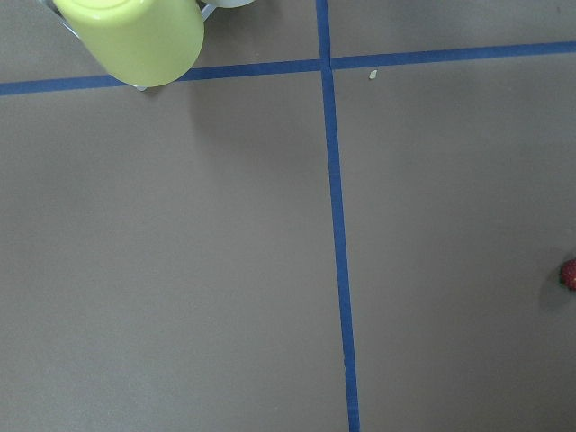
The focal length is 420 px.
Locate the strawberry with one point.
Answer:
(569, 273)

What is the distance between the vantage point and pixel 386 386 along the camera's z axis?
1.230 feet

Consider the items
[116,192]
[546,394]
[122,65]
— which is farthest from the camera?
[546,394]

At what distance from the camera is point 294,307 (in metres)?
0.367

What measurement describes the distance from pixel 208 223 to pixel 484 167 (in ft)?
0.804

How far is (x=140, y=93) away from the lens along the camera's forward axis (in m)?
0.351

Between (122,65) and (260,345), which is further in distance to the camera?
(260,345)

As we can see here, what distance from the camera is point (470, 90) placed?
36.1cm

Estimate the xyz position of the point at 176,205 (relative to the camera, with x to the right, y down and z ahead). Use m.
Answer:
(-0.095, -0.011, 0.358)

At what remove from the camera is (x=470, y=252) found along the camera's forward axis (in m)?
0.370

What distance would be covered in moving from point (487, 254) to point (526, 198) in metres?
0.060

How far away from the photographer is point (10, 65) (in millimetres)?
346

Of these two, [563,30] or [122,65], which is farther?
[563,30]

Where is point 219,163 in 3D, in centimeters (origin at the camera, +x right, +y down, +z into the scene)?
(-5.9, -4.7, 35.7)

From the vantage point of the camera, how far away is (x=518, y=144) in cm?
36.5

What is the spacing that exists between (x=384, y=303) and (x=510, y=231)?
0.421 ft

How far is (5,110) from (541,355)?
1.685ft

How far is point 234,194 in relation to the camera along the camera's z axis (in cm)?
35.9
